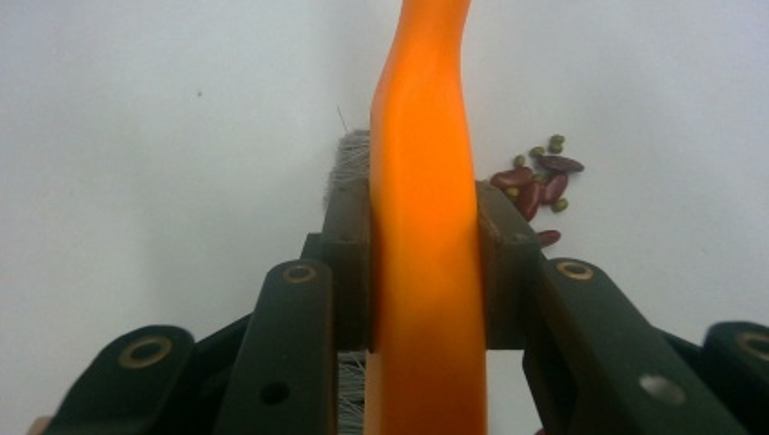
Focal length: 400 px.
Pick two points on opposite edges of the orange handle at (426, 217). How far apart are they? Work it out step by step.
True span ~ 2.3 cm
Opposite edges: (374, 217), (476, 217)
Span in the image = 476 - 374 = 102 px
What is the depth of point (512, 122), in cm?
15.7
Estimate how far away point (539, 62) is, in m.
0.164
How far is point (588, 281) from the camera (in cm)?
7.1
